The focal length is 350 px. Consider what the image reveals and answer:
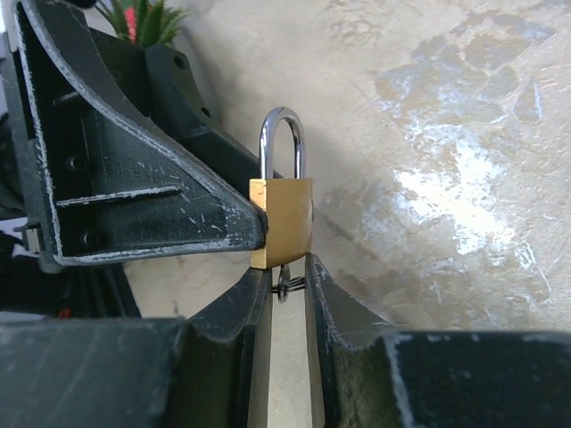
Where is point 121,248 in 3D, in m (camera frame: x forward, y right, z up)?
(0.135, -0.066, -0.011)

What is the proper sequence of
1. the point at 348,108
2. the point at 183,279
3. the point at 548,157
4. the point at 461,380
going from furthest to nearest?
the point at 183,279 → the point at 348,108 → the point at 548,157 → the point at 461,380

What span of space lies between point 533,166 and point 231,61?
292 millimetres

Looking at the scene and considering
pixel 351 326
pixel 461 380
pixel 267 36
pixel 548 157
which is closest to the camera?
pixel 461 380

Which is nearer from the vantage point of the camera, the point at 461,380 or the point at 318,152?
the point at 461,380

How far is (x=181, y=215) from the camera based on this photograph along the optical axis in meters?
0.126

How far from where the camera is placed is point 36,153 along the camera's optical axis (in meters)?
0.130

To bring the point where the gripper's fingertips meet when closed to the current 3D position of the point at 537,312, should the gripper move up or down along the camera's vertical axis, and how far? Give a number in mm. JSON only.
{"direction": "down", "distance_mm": 18}

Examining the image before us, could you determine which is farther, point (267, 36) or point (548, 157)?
point (267, 36)

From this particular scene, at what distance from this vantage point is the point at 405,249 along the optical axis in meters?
0.177

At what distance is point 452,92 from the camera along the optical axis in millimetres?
186

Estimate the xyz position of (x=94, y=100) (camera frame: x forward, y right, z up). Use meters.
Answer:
(0.122, -0.070, 0.042)

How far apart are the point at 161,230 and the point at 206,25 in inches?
14.82

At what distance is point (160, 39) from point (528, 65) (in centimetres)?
25.6

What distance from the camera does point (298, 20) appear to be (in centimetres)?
29.8

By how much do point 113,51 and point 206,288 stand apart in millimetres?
170

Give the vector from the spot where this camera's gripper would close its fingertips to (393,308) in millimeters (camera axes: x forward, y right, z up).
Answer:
(23, 51, -26)

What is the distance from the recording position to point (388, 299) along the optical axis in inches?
6.89

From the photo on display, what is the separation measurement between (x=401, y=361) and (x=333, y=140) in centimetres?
21.0

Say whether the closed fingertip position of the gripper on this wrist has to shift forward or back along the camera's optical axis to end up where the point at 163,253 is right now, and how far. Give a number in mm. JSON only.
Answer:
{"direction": "back", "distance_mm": 24}

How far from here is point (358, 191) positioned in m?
0.206

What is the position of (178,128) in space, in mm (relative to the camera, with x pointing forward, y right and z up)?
(175, -57, 45)

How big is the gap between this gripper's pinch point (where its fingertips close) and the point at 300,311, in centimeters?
6.8

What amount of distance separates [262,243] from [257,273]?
10mm

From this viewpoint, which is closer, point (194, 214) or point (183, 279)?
point (194, 214)

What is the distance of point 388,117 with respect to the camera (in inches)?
8.17

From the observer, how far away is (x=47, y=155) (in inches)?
5.02
